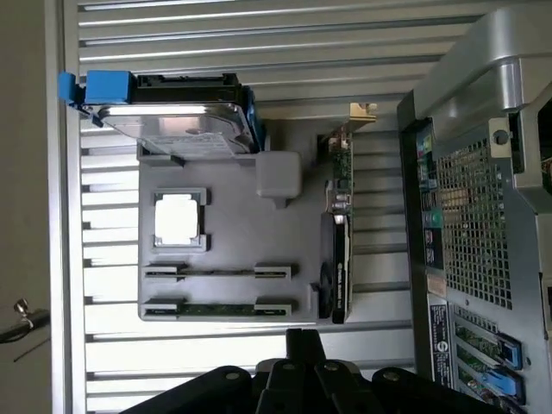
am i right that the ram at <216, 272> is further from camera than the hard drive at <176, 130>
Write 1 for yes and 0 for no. 1
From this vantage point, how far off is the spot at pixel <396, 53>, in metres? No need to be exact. 0.36 metres
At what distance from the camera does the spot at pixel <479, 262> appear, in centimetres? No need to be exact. 24 centimetres
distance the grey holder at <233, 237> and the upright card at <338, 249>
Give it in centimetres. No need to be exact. 12 centimetres
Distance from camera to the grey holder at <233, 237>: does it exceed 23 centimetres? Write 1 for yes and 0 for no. 1
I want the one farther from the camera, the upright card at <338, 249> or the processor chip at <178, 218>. The processor chip
